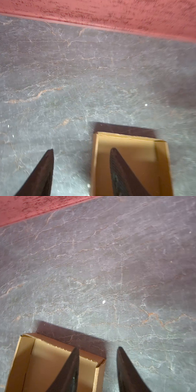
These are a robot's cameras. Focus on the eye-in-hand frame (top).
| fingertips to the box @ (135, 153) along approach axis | 18 cm. |
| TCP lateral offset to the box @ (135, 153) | 16 cm to the right. |
